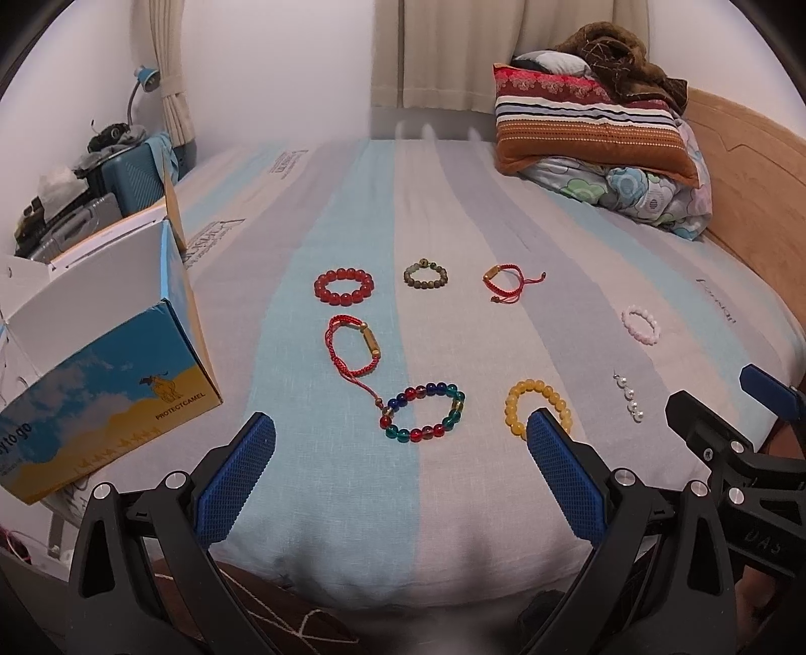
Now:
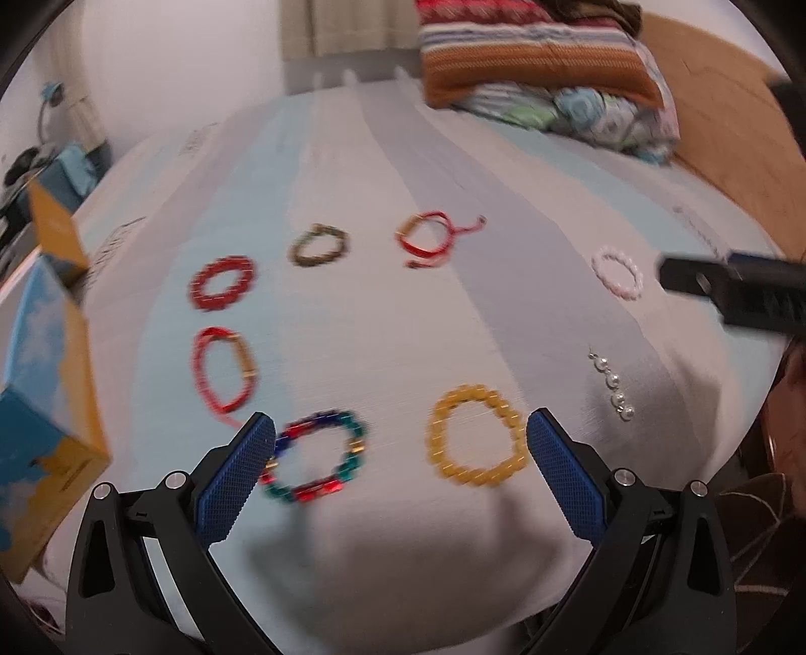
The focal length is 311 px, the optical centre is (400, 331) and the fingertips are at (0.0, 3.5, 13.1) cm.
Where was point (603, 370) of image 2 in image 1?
[623, 386]
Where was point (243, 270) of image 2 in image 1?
[362, 280]
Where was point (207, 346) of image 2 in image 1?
[337, 329]
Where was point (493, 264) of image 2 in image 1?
[551, 307]
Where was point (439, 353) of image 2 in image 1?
[513, 358]
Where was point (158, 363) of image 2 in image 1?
[286, 334]
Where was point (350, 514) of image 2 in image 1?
[450, 452]
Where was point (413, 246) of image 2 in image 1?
[495, 286]
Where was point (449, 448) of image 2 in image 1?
[519, 417]
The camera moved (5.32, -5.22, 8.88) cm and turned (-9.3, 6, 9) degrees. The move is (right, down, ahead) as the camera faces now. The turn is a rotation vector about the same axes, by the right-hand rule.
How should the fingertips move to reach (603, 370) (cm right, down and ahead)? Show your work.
Same point in image 1: (623, 386)
Lens distortion: large, but it mostly cancels out here
With the camera's turn undone = (623, 386) rotated by (9.3, -6, -9) degrees = (577, 303)
Disparity in y = 303 - 370 = -67 px
Pixels from centre = 303 - 331 = -28 px
Depth = (focal length * move down - pixels from centre * move ahead) / disparity = (311 * (-5.22) - (-28) * 8.88) / (-67) = (-1623.42 - (-248.64)) / (-67) = -1374.78 / (-67) = 20.5 cm
Right of the camera ~ 16.0 cm
Down from the camera ~ 3.0 cm
Offset = (right, down, depth) - fingertips = (16.0, 3.0, 20.5) - (0.0, 3.5, 13.1) = (16.0, -0.5, 7.4) cm
If I closed now, would that point be between the fingertips? no
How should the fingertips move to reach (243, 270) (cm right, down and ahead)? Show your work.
Same point in image 1: (362, 280)
Lens distortion: too large to triangulate
Depth by eye ~ 26.9 cm
Right of the camera ~ -15.3 cm
Down from the camera ~ -6.0 cm
Offset = (right, down, depth) - fingertips = (-15.3, -6.0, 26.9) - (0.0, 3.5, 13.1) = (-15.3, -9.5, 13.8) cm
If I closed now, would that point be between the fingertips? no
